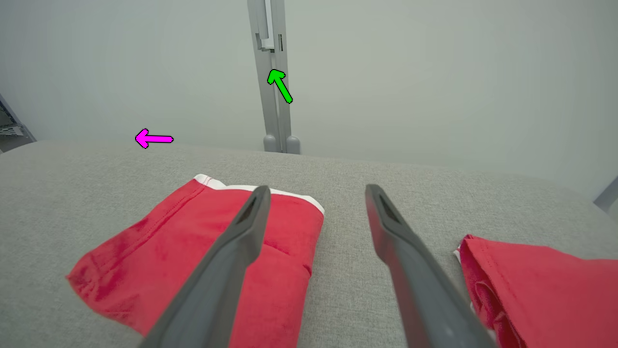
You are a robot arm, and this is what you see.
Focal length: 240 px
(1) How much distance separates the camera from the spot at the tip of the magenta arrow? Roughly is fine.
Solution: 810 millimeters
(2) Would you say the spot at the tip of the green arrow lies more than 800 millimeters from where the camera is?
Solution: no
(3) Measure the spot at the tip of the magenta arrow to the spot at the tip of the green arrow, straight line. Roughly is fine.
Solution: 546 millimeters
